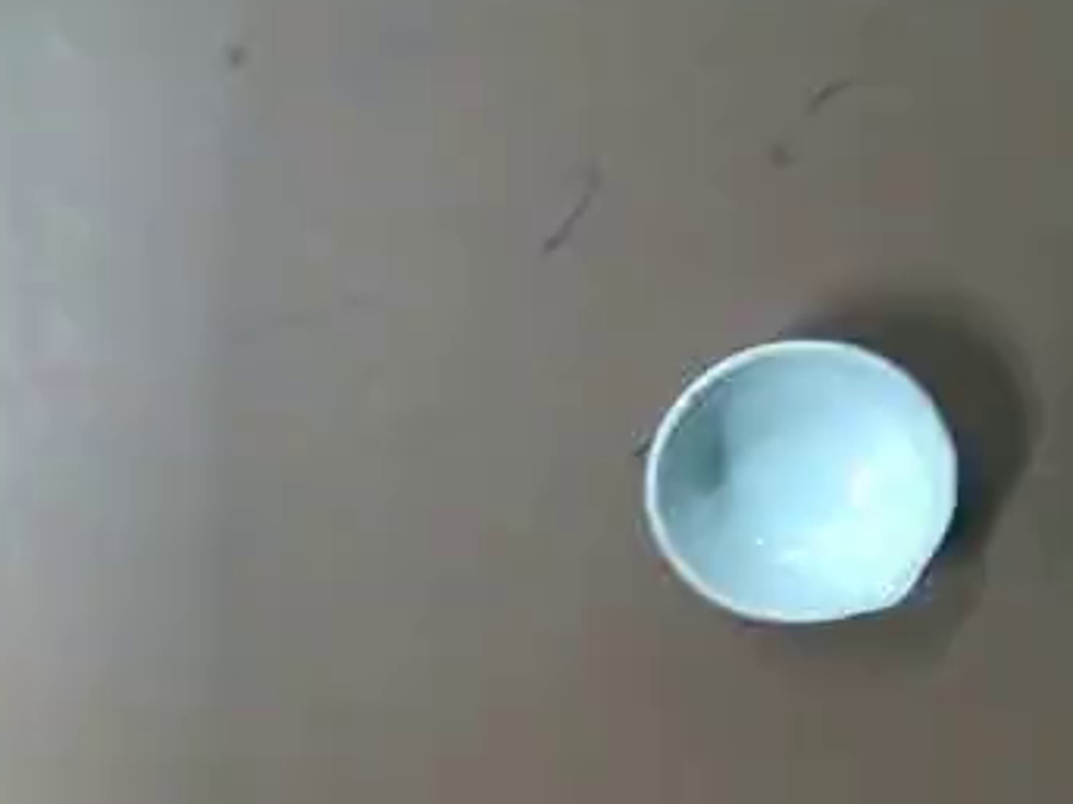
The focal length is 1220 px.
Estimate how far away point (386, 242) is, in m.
0.287
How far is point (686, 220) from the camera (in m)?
0.273
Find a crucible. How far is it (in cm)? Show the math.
Location: (805, 486)
Endpoints: (645, 481), (958, 481)
Size in pixels = 958 - 645 = 313 px
Real size ≈ 6.7 cm
Distance = focal length * real size / size in pixels = 1220 * 6.7 / 313 = 26.1 cm
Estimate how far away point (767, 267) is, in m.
0.273
